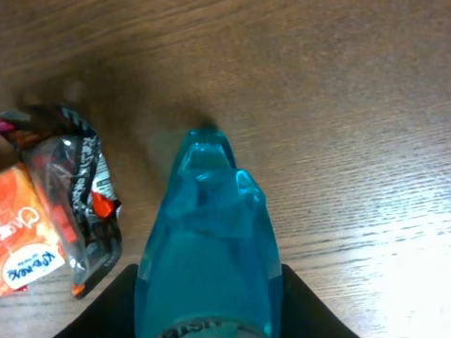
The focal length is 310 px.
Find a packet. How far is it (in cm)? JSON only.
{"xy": [54, 140], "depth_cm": 18.4}
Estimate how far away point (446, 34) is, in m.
0.164
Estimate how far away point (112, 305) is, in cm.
6.8
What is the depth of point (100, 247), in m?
0.193
